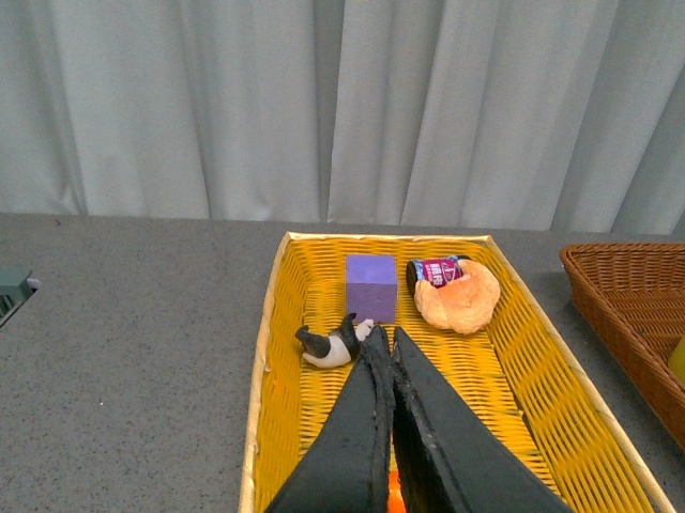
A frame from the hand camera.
Relative to the camera, the spot at pixel (615, 18) sits at a depth of 57.9 cm.
Relative to the camera, the panda at pixel (332, 345) sits at a depth of 42.9 cm.
Relative to the camera, the spot at pixel (462, 193) sits at a depth of 69.9 cm.
Relative to the camera, the spot at pixel (290, 469) sits at a depth of 34.0 cm.
Relative to the camera, the spot at pixel (522, 300) sits at a depth of 47.1 cm.
Relative to the camera, the spot at pixel (57, 64) sits at a depth of 59.0 cm.
From the viewpoint of this photo, the spot at pixel (223, 332) is 49.1 cm away.
